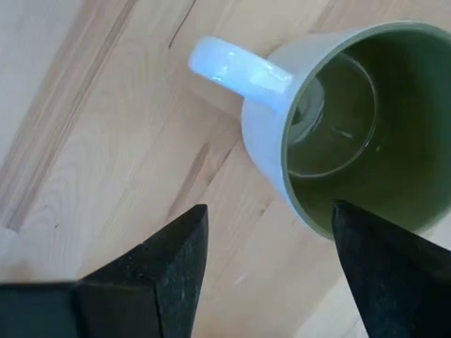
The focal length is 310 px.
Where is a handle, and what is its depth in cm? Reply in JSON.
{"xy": [220, 61], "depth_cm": 11.6}
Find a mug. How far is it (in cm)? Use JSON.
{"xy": [366, 115], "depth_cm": 20.5}
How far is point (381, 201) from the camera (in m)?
0.168
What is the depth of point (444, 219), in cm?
25.7
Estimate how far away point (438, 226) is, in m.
0.259
